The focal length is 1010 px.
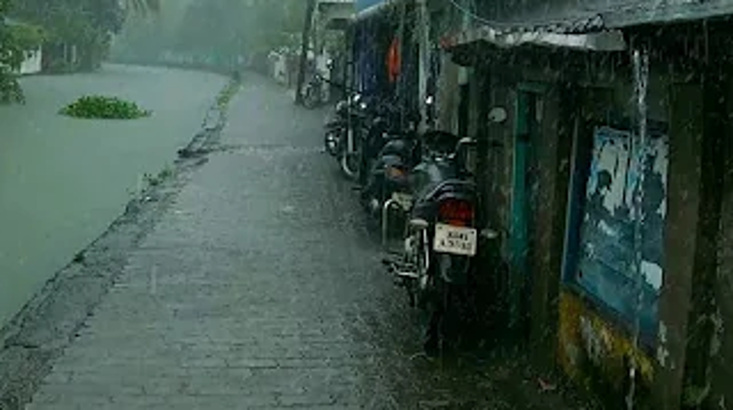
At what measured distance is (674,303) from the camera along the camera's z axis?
15.3 ft

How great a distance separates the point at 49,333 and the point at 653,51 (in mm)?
4597

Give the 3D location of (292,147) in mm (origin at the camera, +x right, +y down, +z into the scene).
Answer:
(-1532, -1182, 20697)

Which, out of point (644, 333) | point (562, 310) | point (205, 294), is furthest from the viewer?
point (205, 294)

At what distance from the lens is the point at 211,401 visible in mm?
5777

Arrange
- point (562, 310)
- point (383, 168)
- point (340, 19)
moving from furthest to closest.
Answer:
point (340, 19)
point (383, 168)
point (562, 310)

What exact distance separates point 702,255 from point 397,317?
11.8 feet

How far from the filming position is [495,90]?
8.11 meters

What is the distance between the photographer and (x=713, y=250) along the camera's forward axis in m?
4.48

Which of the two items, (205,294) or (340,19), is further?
(340,19)

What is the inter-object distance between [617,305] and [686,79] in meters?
1.44

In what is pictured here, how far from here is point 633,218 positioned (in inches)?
212

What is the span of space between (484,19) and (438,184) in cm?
200

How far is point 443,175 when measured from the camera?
7753 millimetres

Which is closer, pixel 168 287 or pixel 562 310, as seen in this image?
pixel 562 310

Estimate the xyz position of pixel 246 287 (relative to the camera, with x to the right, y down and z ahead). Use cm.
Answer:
(-102, 69, 864)

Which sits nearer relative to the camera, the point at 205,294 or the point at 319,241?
the point at 205,294

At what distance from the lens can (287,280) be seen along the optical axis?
8974mm

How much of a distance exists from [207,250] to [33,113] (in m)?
20.8

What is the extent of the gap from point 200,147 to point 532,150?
14319 millimetres

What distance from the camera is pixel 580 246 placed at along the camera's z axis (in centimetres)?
613

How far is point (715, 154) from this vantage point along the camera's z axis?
4427mm

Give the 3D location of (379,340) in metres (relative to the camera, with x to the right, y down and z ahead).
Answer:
(0.08, 0.92, 7.17)
